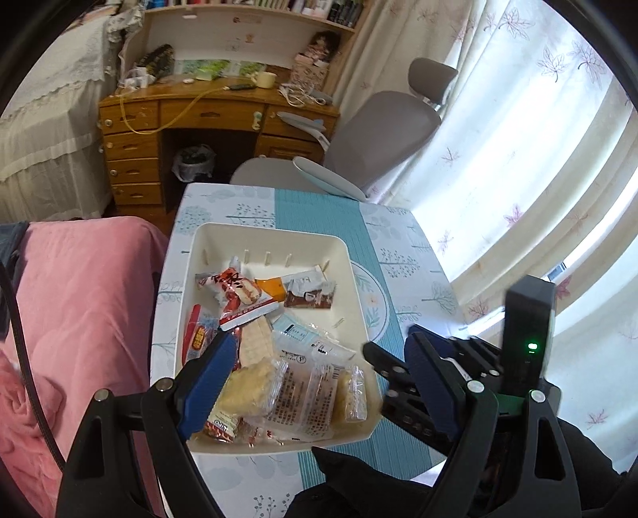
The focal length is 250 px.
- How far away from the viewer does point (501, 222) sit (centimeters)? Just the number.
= 43.9
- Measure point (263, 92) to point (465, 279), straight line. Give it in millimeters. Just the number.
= 1157
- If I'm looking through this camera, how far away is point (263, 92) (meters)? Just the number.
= 0.936
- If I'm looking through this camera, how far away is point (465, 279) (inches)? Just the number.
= 21.6
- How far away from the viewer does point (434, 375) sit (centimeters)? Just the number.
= 8.2
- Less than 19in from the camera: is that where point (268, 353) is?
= Yes
